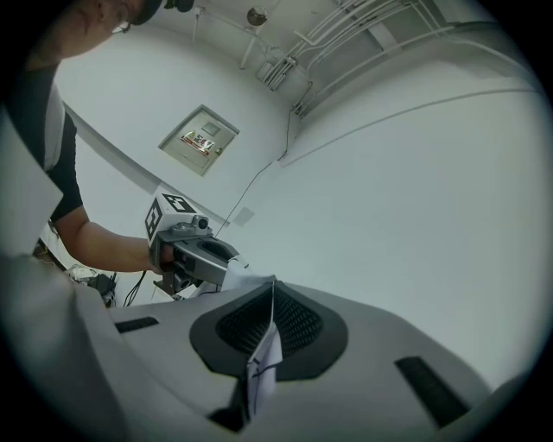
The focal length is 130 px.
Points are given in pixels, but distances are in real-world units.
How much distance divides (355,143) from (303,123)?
3.775 feet

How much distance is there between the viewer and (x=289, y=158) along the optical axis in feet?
3.48

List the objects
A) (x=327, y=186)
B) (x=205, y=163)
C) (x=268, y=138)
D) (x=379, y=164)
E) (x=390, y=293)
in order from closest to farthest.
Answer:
(x=390, y=293) < (x=379, y=164) < (x=327, y=186) < (x=205, y=163) < (x=268, y=138)

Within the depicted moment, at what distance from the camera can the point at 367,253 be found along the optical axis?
0.26m

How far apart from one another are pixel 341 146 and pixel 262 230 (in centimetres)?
60.3

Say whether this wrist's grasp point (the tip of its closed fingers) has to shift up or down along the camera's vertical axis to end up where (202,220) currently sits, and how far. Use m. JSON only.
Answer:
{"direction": "up", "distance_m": 0.051}

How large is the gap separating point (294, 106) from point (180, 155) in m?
1.35

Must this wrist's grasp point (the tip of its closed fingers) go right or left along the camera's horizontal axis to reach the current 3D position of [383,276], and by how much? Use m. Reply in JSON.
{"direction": "right", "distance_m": 0.221}

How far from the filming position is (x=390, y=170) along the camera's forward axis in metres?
0.30

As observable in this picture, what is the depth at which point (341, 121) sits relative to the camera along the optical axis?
68.3cm

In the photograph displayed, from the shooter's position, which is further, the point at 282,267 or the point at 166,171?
the point at 166,171

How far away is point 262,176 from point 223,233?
58.9cm

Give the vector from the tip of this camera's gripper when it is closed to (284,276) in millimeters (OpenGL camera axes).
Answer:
(33, -139, -308)

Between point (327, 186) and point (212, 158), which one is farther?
point (212, 158)

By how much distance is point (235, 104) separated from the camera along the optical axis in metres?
1.00

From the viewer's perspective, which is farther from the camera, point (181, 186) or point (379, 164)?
point (181, 186)

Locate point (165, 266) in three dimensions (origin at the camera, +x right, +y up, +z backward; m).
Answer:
(-0.171, -0.072, -0.159)

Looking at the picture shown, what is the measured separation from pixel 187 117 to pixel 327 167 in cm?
123.0

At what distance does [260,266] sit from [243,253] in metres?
0.23

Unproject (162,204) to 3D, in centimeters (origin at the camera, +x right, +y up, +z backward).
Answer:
(-17.3, 2.3, -16.1)

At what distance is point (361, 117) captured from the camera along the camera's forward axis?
52.7cm

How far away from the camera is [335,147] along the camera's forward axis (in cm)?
59.2

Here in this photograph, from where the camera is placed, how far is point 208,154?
3.182 ft

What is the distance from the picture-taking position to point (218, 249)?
20.2cm

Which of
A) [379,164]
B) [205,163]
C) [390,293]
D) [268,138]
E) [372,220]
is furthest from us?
[268,138]

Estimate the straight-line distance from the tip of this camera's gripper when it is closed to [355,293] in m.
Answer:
0.24

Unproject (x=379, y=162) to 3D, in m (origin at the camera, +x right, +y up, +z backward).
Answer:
(0.336, 0.185, -0.342)
